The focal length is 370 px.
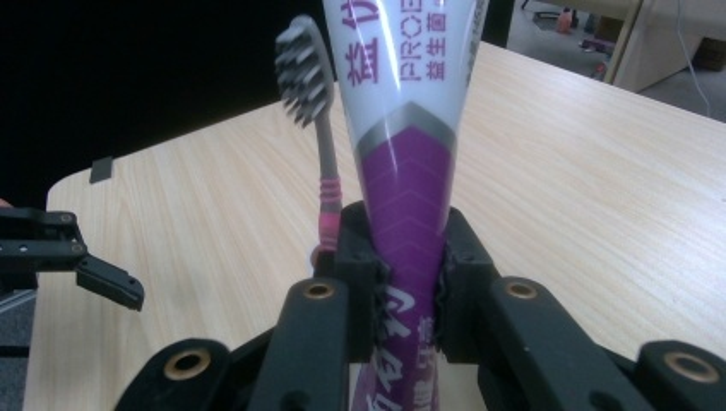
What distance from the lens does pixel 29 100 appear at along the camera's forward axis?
0.431 metres

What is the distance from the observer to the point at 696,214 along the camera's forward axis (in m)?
0.277

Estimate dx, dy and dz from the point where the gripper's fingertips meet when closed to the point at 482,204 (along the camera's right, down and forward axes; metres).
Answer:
(0.090, -0.007, 0.195)

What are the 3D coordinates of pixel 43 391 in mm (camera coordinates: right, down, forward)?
(-197, 115, 230)

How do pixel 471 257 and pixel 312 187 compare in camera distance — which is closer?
pixel 471 257

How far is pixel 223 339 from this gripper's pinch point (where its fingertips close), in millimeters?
183

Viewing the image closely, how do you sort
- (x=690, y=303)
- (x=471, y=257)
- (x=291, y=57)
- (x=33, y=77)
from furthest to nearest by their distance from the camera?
1. (x=33, y=77)
2. (x=690, y=303)
3. (x=291, y=57)
4. (x=471, y=257)

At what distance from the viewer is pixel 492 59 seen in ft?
1.671

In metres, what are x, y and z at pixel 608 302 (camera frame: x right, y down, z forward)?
(0.155, 0.061, 0.233)

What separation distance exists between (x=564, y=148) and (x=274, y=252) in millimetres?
283

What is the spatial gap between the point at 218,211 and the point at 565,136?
0.340m

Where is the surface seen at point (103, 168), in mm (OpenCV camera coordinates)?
(-284, -40, 406)

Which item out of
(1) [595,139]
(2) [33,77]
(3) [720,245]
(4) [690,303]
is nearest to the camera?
(4) [690,303]

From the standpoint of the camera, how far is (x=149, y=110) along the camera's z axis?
482 millimetres

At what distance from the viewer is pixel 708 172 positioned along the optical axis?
12.18 inches

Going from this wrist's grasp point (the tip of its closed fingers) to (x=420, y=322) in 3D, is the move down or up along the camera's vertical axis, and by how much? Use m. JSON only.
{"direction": "down", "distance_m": 0.018}

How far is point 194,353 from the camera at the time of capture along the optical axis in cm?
5.9

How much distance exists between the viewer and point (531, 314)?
6.3 cm

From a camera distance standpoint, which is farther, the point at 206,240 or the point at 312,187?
the point at 312,187

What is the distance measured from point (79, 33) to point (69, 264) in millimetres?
346

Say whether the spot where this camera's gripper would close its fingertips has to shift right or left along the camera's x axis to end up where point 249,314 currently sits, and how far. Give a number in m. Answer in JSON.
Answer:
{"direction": "left", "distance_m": 0.086}

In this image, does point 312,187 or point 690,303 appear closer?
point 690,303

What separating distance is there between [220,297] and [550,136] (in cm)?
33.5

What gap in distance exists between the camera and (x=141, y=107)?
477mm

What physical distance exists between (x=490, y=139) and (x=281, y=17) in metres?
0.337

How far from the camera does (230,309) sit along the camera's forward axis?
0.258m

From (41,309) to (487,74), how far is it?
51.0cm
